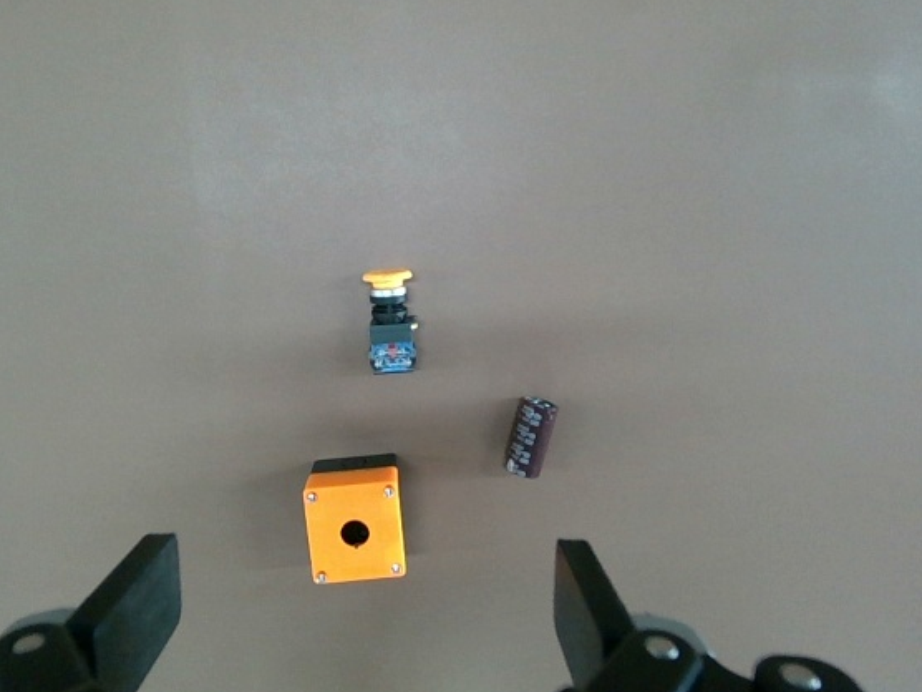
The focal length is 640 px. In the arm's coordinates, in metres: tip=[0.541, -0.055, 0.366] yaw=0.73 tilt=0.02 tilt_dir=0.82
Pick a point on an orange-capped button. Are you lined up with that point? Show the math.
Orange-capped button: pixel (390, 329)
Going straight down, the gripper lands at: (388, 348)
Gap right in the image ≈ 0.003 m
Gap up in the image ≈ 0.015 m
Image right, in the arm's axes = (cos(yaw), sin(yaw)) = (cos(0.73), sin(0.73)) = (0.745, 0.667)
Image up, in the arm's axes = (-sin(yaw), cos(yaw)) = (-0.667, 0.745)
Move = gap right * image right + gap up * image up = 0.003 * (0.745, 0.667) + 0.015 * (-0.667, 0.745) = (-0.008, 0.013) m
New position = tip + move = (0.541, -0.055) + (-0.008, 0.013) = (0.533, -0.042) m
Distance to move = sqrt((-0.008)^2 + 0.013^2) = 0.015 m
Lined up (within 0.02 m)? 0.015 < 0.02, so yes
